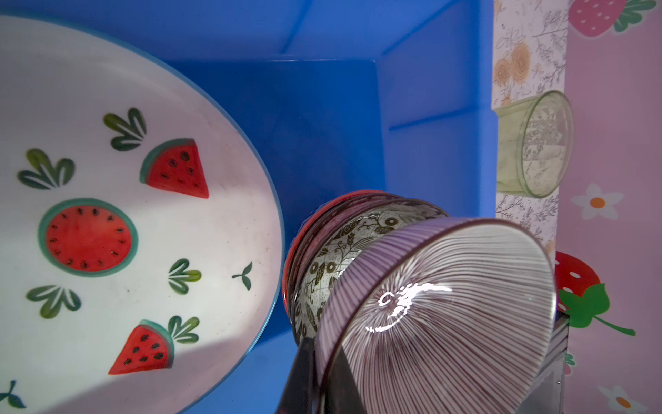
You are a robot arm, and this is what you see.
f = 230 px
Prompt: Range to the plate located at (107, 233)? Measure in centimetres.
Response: 12.8 centimetres

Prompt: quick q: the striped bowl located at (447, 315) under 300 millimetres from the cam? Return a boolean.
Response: True

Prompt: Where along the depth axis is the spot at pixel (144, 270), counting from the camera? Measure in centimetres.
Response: 13.8 centimetres

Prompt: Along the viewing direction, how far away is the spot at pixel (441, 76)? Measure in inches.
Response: 6.4 inches

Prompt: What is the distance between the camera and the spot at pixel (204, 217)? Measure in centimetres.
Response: 14.5 centimetres

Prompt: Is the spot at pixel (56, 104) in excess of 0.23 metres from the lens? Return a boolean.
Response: False

